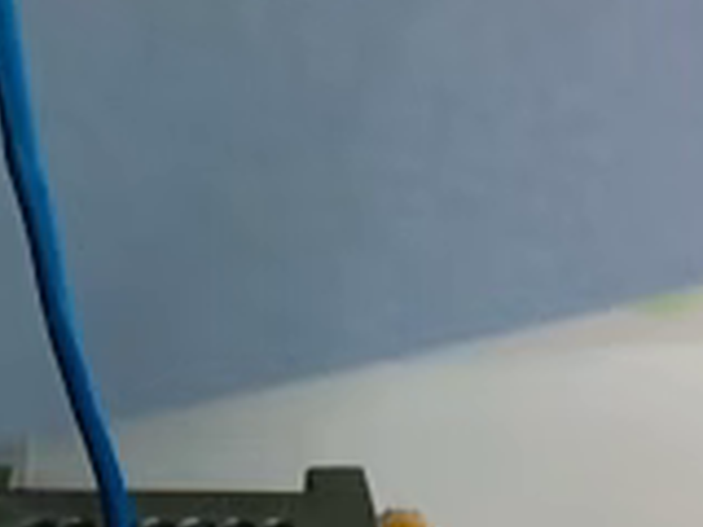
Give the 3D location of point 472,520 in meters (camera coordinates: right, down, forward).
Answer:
(0.089, 0.191, 0.999)

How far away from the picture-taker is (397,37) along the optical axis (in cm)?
73.6

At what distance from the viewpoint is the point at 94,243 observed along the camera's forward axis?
79.8 cm

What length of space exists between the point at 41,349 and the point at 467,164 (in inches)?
11.61

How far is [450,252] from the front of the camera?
0.825m

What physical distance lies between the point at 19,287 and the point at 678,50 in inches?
15.92

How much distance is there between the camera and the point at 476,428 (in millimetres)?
1026

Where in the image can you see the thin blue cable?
[28, 169]

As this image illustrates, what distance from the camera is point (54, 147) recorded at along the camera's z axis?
0.753m

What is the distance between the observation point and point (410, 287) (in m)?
0.839

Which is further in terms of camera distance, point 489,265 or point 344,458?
point 344,458

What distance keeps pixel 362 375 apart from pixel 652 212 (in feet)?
1.032

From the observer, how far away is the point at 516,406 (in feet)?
3.372

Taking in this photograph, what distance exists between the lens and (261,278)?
2.706 feet

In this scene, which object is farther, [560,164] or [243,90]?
[560,164]

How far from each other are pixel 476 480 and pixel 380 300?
231 millimetres

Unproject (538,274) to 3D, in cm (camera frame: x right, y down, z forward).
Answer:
(11.3, 0.8, 84.2)

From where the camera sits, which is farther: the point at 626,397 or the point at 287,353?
the point at 626,397
